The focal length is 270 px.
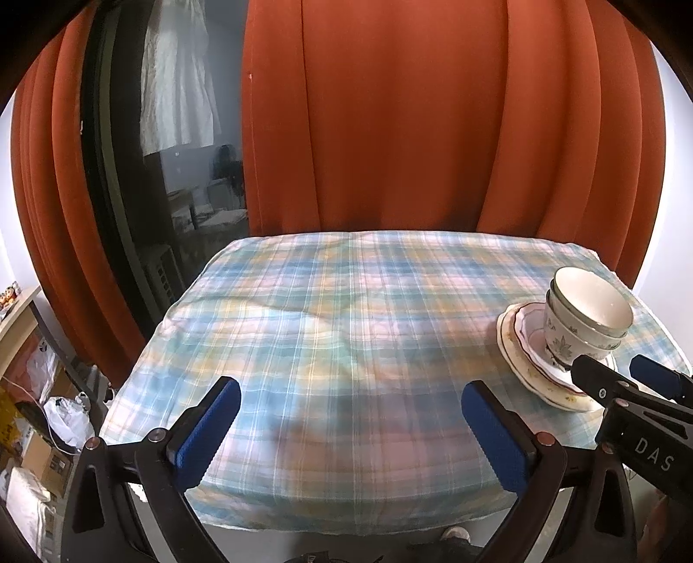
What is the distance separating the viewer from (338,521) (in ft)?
0.600

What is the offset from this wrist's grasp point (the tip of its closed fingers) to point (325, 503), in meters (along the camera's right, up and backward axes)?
(-0.021, -0.141, -0.055)

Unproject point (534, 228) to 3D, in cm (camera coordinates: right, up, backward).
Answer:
(57.5, 23.2, -66.0)

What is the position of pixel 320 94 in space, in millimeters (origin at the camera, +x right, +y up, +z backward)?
(-62, 447, -442)

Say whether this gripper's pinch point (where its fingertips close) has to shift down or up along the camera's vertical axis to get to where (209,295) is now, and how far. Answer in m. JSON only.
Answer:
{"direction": "up", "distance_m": 0.049}

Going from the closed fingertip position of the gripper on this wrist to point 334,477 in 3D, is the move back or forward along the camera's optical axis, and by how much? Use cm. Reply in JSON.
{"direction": "forward", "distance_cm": 7.3}

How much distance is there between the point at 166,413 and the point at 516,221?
888 mm

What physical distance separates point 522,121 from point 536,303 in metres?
0.485

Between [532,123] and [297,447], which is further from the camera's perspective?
[532,123]

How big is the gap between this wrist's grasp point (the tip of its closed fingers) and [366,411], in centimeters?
15.6

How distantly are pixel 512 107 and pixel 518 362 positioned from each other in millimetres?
591

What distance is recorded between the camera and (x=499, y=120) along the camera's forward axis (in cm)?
46.9

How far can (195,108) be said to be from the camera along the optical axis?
85.8 cm

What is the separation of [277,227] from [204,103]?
96.7 cm

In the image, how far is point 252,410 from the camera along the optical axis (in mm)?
260

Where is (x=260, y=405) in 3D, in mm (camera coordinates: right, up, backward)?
(-98, -112, -266)

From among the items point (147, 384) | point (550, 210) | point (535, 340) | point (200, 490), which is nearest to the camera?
point (200, 490)

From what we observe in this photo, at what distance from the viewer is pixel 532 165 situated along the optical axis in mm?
524

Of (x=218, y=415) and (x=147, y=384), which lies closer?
(x=218, y=415)

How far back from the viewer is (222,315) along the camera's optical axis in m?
0.393

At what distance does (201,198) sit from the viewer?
185.6 centimetres

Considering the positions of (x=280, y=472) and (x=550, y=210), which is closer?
(x=280, y=472)

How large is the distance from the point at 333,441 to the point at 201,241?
84.94 inches

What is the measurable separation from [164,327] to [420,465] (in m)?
0.410

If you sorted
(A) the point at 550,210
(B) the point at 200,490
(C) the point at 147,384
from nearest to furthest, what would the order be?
(B) the point at 200,490, (C) the point at 147,384, (A) the point at 550,210

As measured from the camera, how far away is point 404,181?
0.590 m

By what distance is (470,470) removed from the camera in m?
0.198
